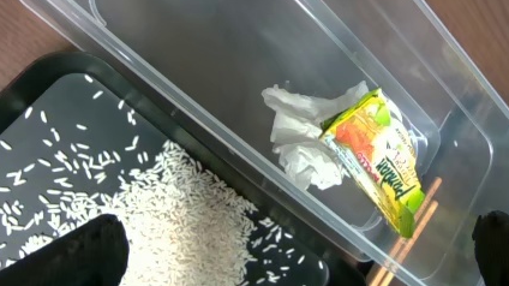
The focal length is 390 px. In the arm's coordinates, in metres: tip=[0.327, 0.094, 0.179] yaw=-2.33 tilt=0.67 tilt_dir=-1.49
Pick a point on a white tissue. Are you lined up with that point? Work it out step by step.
White tissue: pixel (312, 168)
Spot straight below the gripper: (165, 151)
Error right in the picture ≈ 0.089 m
Error up in the picture ≈ -0.011 m
Picture right, in the arm's axes = (cos(yaw), sin(yaw)) = (cos(-2.33), sin(-2.33)) = (-0.688, -0.725)
Picture up, in the arm's axes = (-sin(yaw), cos(yaw)) = (0.725, -0.688)
Move = error right × picture right + error up × picture up = 0.089 × (-0.688, -0.725) + (-0.011) × (0.725, -0.688) = (-0.069, -0.057) m
Target = tip + move = (0.327, 0.094) + (-0.069, -0.057) = (0.258, 0.037) m
Distance to move = √((-0.069)² + (-0.057)²) = 0.089 m
Lined up (within 0.02 m)? 0.089 ≥ 0.02, so no
